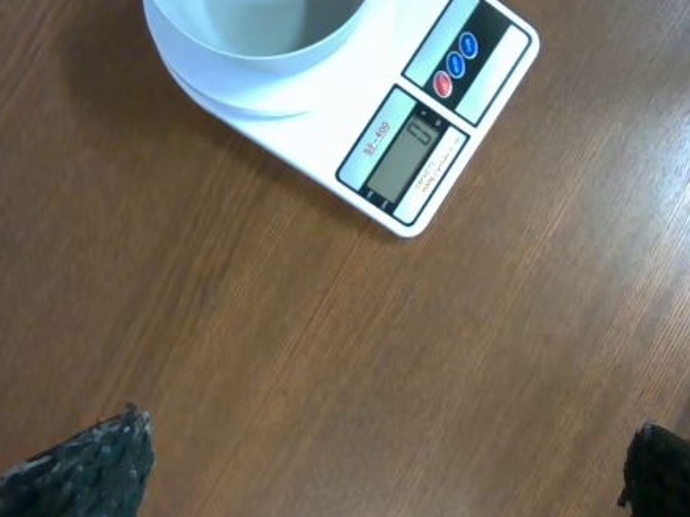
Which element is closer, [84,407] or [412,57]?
[412,57]

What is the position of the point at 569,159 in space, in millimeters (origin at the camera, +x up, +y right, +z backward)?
(64, 144, -316)

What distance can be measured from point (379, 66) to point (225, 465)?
0.261 meters

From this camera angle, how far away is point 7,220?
34.3cm

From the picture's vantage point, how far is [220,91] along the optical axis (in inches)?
11.65

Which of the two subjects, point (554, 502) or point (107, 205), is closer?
point (554, 502)

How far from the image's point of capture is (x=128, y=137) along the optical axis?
340 mm

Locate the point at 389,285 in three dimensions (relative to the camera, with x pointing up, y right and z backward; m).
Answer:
(-0.017, 0.028, -0.320)

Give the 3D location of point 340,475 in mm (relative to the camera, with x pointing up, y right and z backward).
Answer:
(-135, -2, -316)

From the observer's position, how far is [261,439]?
321 mm

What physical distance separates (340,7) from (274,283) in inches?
6.53

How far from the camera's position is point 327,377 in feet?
1.049

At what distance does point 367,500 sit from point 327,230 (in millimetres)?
170

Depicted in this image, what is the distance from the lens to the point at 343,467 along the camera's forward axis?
0.316 m

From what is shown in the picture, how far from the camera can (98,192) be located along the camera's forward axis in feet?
1.113

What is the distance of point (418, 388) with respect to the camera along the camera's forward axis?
12.39 inches

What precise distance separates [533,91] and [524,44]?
0.099 feet

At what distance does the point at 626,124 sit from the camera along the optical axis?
314mm

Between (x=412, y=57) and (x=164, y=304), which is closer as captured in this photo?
(x=412, y=57)

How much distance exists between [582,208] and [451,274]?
0.094m

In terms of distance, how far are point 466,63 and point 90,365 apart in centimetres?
29.8
